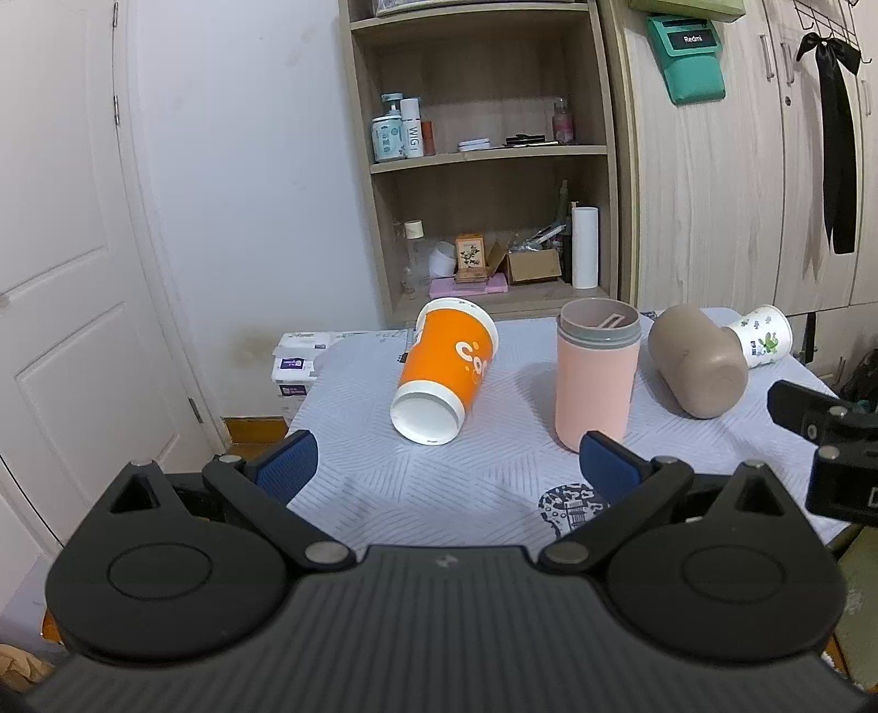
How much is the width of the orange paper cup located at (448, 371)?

70 mm

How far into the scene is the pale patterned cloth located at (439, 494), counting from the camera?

292 mm

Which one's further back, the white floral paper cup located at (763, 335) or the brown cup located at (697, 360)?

the white floral paper cup

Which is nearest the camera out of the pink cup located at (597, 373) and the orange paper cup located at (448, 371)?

the pink cup

